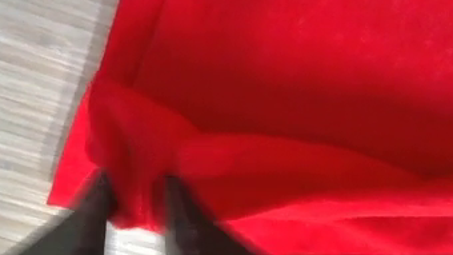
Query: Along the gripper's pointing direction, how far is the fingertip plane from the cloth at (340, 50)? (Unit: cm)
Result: 4.1 centimetres
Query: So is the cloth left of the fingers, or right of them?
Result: right
